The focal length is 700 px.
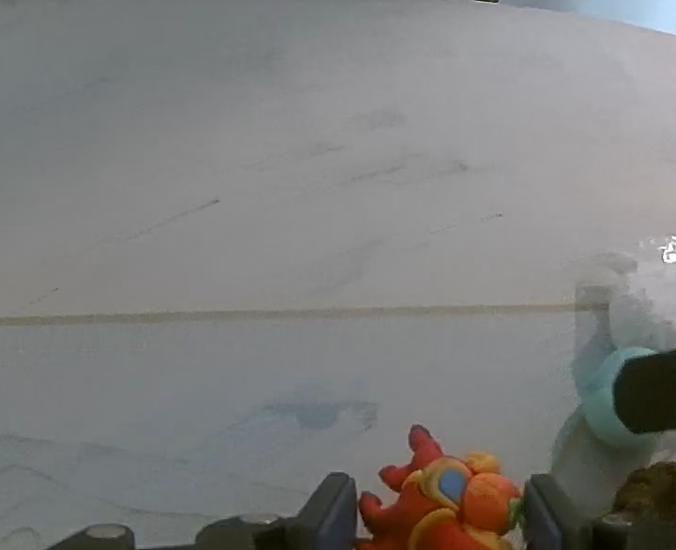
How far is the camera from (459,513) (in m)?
0.123

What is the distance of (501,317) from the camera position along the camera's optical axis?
9.42 inches

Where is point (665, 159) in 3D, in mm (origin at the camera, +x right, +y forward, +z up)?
(187, 363, 70)

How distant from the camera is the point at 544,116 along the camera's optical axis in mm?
373

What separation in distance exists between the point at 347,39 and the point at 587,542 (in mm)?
356

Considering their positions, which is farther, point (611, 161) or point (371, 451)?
point (611, 161)

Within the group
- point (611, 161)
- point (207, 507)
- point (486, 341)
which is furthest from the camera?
point (611, 161)

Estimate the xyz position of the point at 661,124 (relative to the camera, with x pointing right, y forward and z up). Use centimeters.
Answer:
(20.3, 39.7, 10.0)

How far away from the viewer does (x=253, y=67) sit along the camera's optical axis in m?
0.346

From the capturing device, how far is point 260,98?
319mm

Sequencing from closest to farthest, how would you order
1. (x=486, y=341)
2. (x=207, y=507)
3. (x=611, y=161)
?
(x=207, y=507)
(x=486, y=341)
(x=611, y=161)

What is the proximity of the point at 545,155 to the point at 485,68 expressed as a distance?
0.099 metres

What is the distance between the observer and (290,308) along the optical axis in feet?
0.714

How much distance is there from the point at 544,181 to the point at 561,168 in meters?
0.021

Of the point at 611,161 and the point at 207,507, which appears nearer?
the point at 207,507

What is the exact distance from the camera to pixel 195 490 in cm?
16.1

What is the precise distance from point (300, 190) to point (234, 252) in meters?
0.050

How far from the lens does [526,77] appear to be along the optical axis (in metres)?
0.413

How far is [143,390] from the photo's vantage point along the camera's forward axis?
18.1 cm

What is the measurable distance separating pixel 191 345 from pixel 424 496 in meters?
0.093

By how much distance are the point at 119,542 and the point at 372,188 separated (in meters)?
0.212

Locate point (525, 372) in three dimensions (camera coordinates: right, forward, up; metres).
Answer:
(0.062, 0.220, -0.032)

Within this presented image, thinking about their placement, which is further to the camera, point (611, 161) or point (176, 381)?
point (611, 161)
